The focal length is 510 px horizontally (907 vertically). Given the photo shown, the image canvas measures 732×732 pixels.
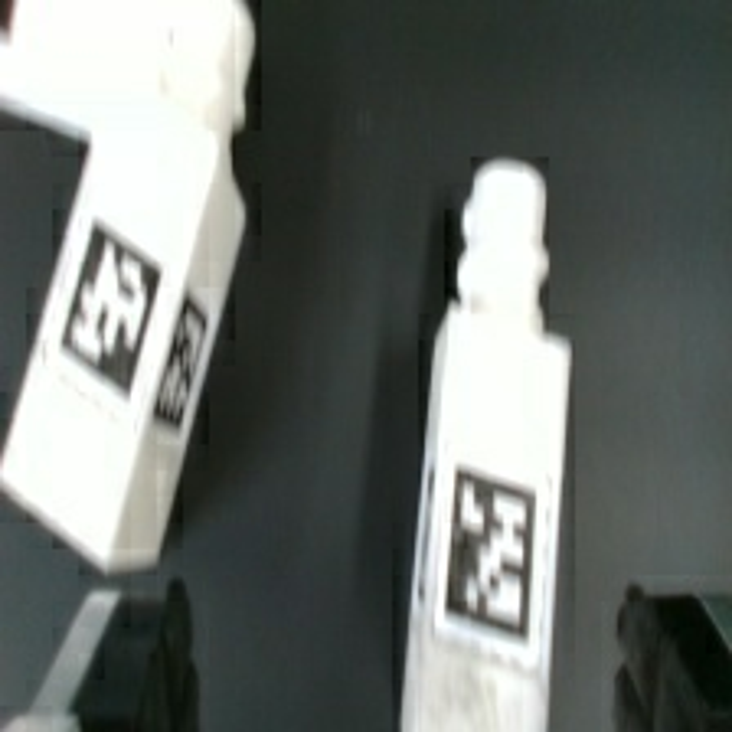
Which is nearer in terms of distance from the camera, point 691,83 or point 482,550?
point 482,550

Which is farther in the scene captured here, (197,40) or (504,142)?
(504,142)

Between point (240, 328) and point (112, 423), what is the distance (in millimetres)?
41

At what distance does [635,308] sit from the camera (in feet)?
0.53

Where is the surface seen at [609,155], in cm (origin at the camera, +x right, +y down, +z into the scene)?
(7.6, -3.7, 16.5)

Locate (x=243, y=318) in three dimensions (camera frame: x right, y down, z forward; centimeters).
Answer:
(-3.9, -0.7, 15.7)

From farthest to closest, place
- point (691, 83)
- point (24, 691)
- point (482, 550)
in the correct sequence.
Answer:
point (691, 83), point (24, 691), point (482, 550)

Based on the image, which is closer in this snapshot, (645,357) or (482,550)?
(482,550)

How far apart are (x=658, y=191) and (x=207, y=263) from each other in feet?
0.45

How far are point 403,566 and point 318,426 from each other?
0.03 metres

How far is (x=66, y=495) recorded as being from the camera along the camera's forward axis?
123mm

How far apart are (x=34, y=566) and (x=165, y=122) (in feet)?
0.27

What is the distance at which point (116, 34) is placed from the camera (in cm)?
16.1

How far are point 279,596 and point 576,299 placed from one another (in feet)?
0.34

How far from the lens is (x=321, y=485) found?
0.505ft

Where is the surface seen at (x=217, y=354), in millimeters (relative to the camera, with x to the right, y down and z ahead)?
(-47, -1, 156)

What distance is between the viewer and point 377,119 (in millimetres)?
164

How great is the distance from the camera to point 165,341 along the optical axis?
0.13 meters

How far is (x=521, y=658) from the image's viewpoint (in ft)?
0.40

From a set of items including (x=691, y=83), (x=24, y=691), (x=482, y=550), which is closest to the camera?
(x=482, y=550)

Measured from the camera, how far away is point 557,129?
165mm

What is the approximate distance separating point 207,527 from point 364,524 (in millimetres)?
46

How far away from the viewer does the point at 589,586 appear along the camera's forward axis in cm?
15.3
